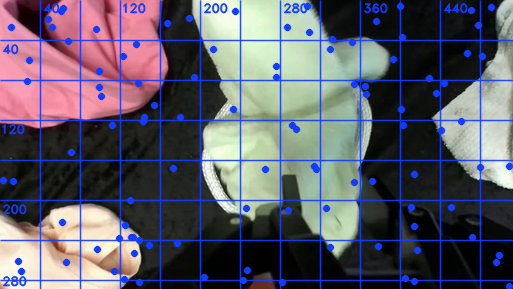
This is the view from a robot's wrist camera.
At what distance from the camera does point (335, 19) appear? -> 34.1 centimeters
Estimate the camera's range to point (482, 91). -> 35.0 centimeters
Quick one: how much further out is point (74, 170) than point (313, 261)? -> 27.9 centimeters
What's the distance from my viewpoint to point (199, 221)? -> 38.1 centimeters
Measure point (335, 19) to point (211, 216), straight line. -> 25.1 centimeters
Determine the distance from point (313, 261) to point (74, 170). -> 35.0 centimeters
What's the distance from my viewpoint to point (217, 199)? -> 36.9 centimeters
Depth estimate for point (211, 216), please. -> 38.0 centimeters
